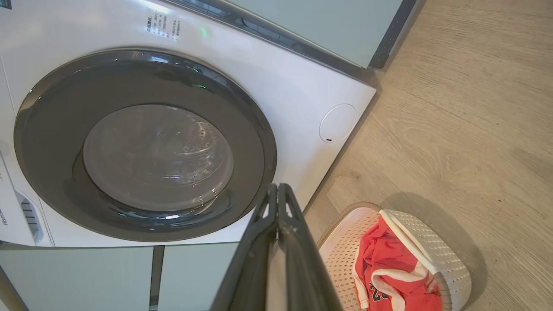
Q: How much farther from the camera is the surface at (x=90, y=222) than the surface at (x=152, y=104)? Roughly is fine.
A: Around 7cm deeper.
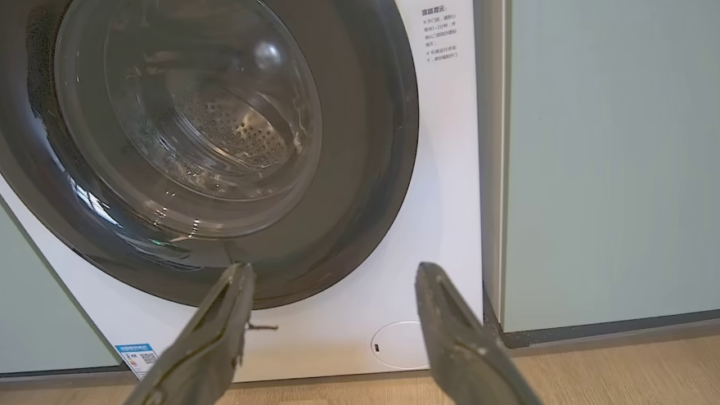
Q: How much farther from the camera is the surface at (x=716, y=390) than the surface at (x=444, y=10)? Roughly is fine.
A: Around 19cm deeper.
